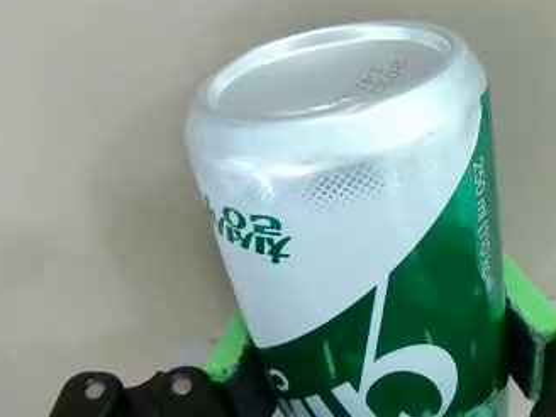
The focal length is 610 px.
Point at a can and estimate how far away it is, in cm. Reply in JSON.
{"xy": [339, 141], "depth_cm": 9.0}
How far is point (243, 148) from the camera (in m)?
0.094
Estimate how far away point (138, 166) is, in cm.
14.5
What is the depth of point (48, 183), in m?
0.144
